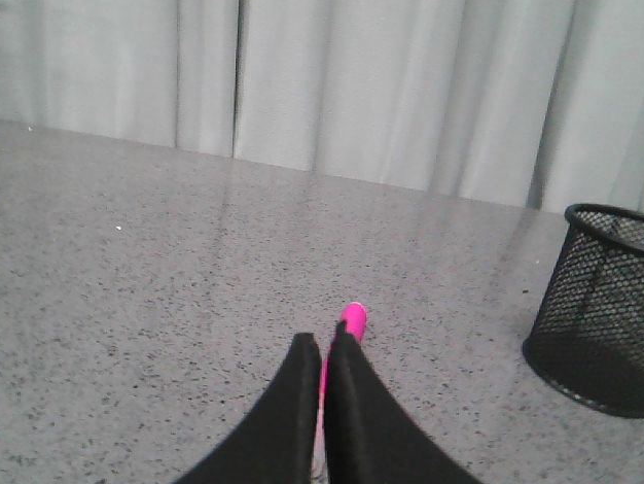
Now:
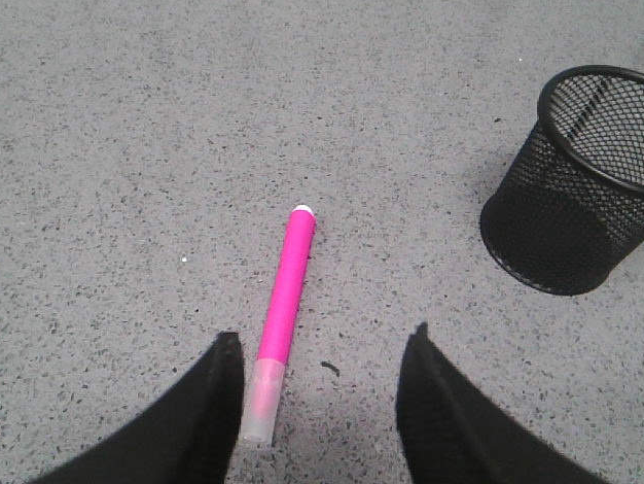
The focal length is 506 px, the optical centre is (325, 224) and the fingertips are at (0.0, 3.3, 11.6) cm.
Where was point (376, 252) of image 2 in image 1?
[424, 354]
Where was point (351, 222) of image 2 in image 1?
[398, 330]
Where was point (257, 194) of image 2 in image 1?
[312, 299]
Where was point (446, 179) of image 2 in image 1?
[485, 319]
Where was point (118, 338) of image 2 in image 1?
[171, 369]
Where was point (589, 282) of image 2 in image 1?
[641, 410]
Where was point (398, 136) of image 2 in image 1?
[437, 286]
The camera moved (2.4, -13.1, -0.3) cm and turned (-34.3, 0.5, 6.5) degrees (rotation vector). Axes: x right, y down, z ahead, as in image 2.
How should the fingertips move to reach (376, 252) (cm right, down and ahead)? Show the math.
Same point in image 1: (424, 354)
Lens distortion: small
Corrected for the turn = (424, 354) rotated by (34.3, -0.5, -6.5) degrees = (419, 29)
Disparity in y = 29 − 252 = -223 px
Pixels from centre = 29 − 224 = -195 px
Depth = (focal length × move down − pixels from centre × move ahead) / disparity = (506 × (-13.1) − (-195) × (-0.3)) / (-223) = (-6628.6 − 58.5) / (-223) = -6687.1 / (-223) = 30.0 cm
Right of the camera = (x − centre x) × depth / focal length = (376 − 325) × 30.0 / 506 = 3.0 cm
Down from the camera = (y − centre y) × depth / focal length = (252 − 224) × 30.0 / 506 = 1.7 cm
Offset = (right, down, depth) − fingertips = (3.0, 1.7, 30.0) − (0.0, 3.3, 11.6) = (3.0, -1.6, 18.4) cm
Between the fingers? no
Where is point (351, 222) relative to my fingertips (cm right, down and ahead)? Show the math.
Same point in image 1: (398, 330)
Lens distortion: small
Corrected for the turn = (398, 330) rotated by (34.3, -0.5, -6.5) degrees = (392, 6)
Disparity in y = 6 − 222 = -216 px
Pixels from centre = 6 − 224 = -218 px
Depth = (focal length × move down − pixels from centre × move ahead) / disparity = (506 × (-13.1) − (-218) × (-0.3)) / (-216) = (-6628.6 − 65.4) / (-216) = -6694 / (-216) = 31.0 cm
Right of the camera = (x − centre x) × depth / focal length = (351 − 325) × 31.0 / 506 = 1.6 cm
Down from the camera = (y − centre y) × depth / focal length = (222 − 224) × 31.0 / 506 = -0.1 cm
Offset = (right, down, depth) − fingertips = (1.6, -0.1, 31.0) − (0.0, 3.3, 11.6) = (1.6, -3.4, 19.4) cm
Between the fingers? no
